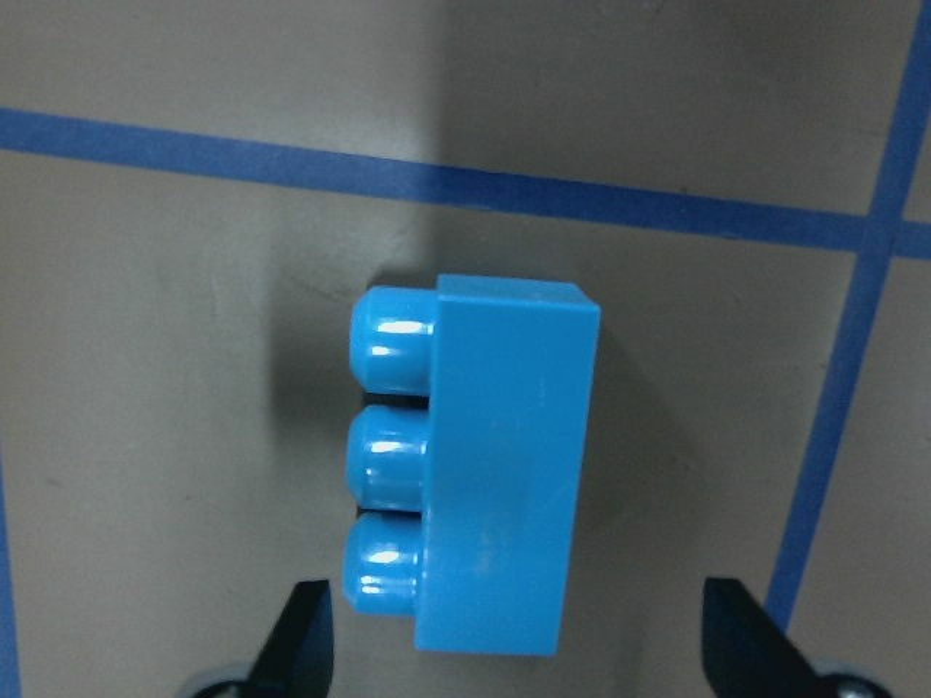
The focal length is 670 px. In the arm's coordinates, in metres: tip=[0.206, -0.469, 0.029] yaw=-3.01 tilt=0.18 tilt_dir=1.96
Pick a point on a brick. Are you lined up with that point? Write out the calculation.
Brick: at (486, 487)
Spot straight below the gripper: (520, 585)
Error right in the picture ≈ -0.009 m
Error up in the picture ≈ 0.026 m
Picture right, in the arm's axes = (cos(yaw), sin(yaw)) = (cos(-3.01), sin(-3.01)) = (-0.991, -0.131)
Picture up, in the arm's axes = (-sin(yaw), cos(yaw)) = (0.131, -0.991)
Move = error right · picture right + error up · picture up = -0.009 · (-0.991, -0.131) + 0.026 · (0.131, -0.991) = (0.012, -0.025) m
Goal = tip + move = (0.206, -0.469) + (0.012, -0.025) = (0.218, -0.494) m
Distance to move = √(0.012² + (-0.025)²) = 0.028 m
Lined up (within 0.02 m)? 0.028 ≥ 0.02, so no
